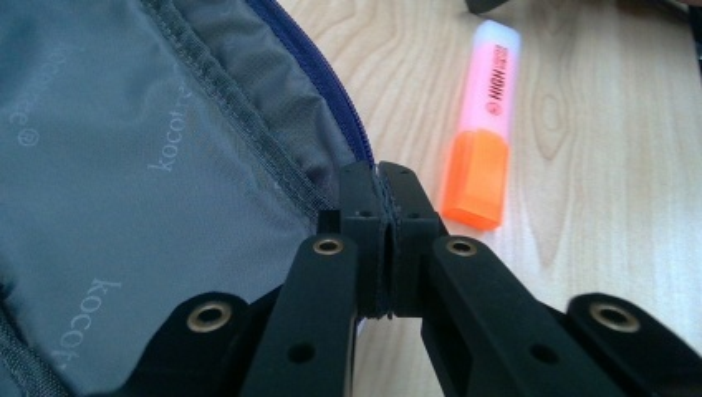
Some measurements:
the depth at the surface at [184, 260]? The z-distance from the camera to the surface at [184, 260] is 4.8 inches.
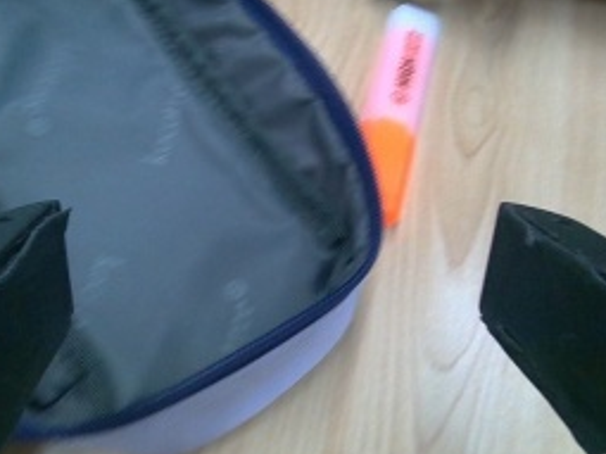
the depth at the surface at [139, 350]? The z-distance from the camera to the surface at [139, 350] is 6.1 inches.
